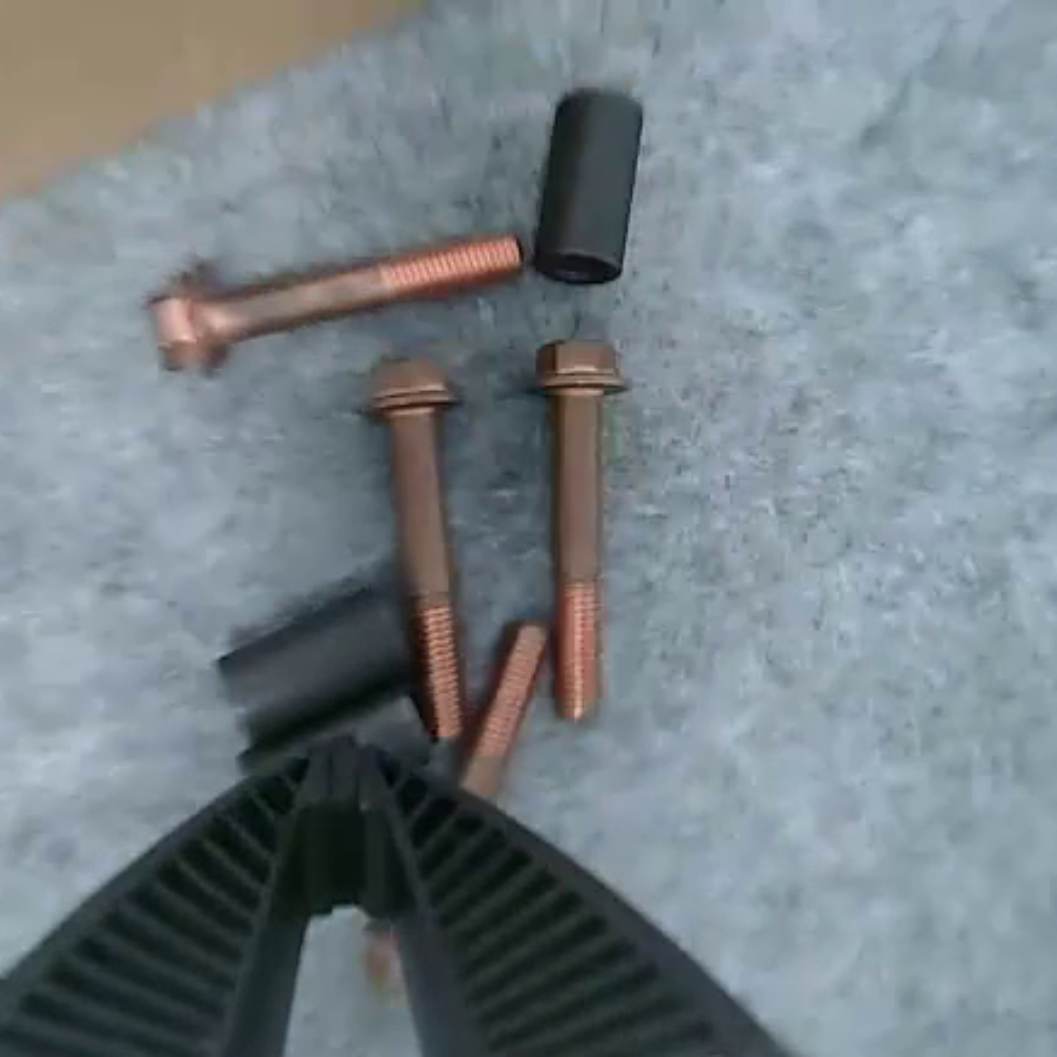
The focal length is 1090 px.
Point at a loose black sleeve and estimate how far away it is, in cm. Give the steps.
Pixel: (587, 183)
Edge pixels: (541, 180), (630, 192)
Size in pixels = √((630 − 541)² + (192 − 180)²) = 90 px
Physical size ≈ 1.8 cm
Distance from the camera = focal length × physical size ÷ size in pixels = 1090 × 1.8 ÷ 90 = 21.8 cm
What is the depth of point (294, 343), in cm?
22.3
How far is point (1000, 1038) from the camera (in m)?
0.234
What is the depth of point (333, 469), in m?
0.222
